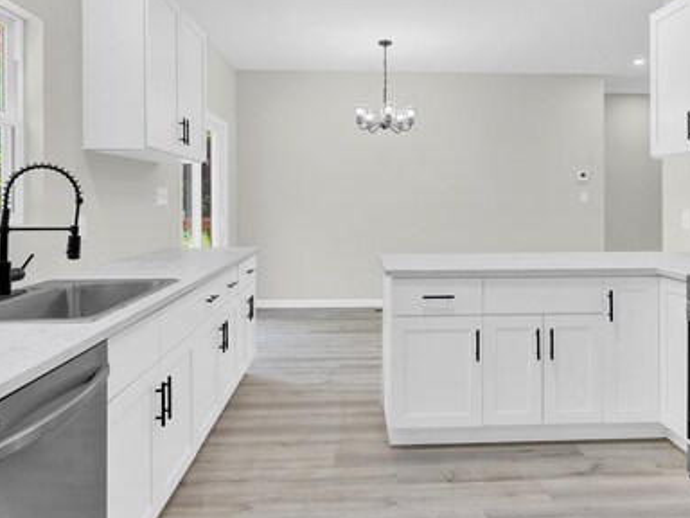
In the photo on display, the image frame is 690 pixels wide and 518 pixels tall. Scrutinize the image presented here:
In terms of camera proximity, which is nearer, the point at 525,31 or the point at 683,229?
the point at 683,229

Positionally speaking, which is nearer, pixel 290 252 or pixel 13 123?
pixel 13 123

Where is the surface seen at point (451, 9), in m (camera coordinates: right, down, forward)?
(0.85, -1.97, 4.60)

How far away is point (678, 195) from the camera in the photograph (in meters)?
3.79

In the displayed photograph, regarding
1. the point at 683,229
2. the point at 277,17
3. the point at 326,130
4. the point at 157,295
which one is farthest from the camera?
the point at 326,130

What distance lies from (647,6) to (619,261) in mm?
2558

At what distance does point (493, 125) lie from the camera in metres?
6.95

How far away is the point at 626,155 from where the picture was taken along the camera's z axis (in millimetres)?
7782

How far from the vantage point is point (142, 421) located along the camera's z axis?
208 cm

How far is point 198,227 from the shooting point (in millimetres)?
6195

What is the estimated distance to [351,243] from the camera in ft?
23.1

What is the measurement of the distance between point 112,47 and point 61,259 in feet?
3.49

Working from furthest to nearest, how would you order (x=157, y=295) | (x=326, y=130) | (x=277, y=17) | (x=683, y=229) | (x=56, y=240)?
(x=326, y=130) → (x=277, y=17) → (x=683, y=229) → (x=56, y=240) → (x=157, y=295)

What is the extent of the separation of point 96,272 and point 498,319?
6.32 ft

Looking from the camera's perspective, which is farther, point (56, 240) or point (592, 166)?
point (592, 166)

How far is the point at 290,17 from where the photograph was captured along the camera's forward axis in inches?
192

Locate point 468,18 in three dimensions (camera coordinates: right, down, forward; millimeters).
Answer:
(1027, -1997, 4827)

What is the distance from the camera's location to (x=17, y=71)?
104 inches

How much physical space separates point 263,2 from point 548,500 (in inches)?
153

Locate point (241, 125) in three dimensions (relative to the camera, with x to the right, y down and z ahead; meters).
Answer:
(-1.17, -1.55, 6.96)

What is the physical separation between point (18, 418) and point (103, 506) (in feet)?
1.87

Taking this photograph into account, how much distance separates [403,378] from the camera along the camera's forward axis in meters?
2.94

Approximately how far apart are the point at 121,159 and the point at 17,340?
2290 millimetres
